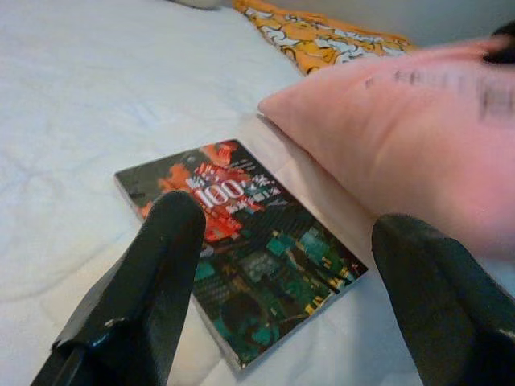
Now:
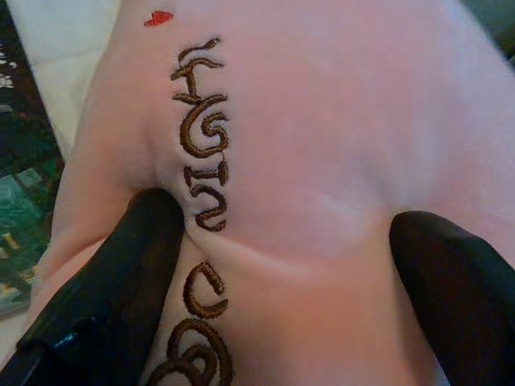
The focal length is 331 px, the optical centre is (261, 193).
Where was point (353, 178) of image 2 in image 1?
out of view
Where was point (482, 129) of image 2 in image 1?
out of view
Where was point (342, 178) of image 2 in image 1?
out of view
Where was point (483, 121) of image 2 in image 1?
out of view
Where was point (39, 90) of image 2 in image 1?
[286, 184]
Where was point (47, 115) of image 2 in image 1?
[298, 196]
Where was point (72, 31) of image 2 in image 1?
[273, 150]
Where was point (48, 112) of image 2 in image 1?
[297, 194]
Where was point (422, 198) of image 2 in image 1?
out of view
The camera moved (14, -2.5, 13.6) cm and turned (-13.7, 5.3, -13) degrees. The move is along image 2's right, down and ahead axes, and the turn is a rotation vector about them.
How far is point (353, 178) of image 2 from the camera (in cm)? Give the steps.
In image 1: out of view, so can't triangulate
Depth by eye: about 9.4 cm
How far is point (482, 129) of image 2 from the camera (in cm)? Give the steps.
In image 1: out of view, so can't triangulate
Depth by eye: about 11.5 cm
